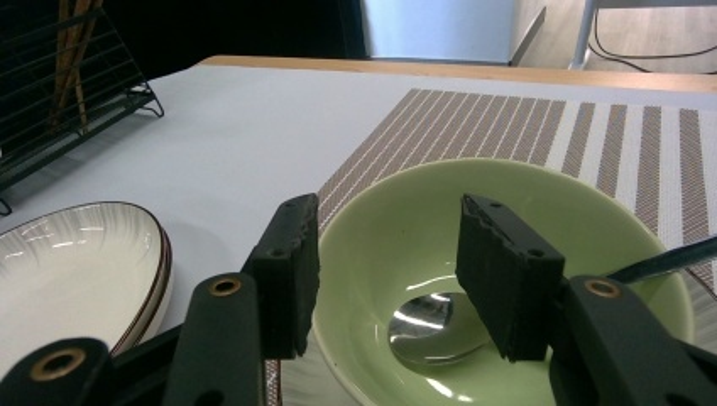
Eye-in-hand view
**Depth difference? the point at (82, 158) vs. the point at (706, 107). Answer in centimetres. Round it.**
14

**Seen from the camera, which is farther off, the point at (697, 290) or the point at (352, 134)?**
point at (352, 134)

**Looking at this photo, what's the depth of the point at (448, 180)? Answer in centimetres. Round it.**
18

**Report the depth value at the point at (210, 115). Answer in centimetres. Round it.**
45

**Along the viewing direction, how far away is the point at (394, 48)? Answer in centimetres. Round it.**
192

